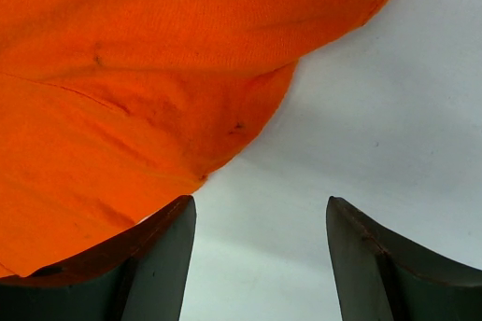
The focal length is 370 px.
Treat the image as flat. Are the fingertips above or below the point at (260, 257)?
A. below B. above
B

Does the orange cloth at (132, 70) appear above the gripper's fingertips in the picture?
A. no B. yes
B

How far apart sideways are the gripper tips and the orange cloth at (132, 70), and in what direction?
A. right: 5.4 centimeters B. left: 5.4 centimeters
B

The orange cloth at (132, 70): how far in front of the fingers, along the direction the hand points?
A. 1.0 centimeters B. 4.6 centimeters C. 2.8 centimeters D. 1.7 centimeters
B

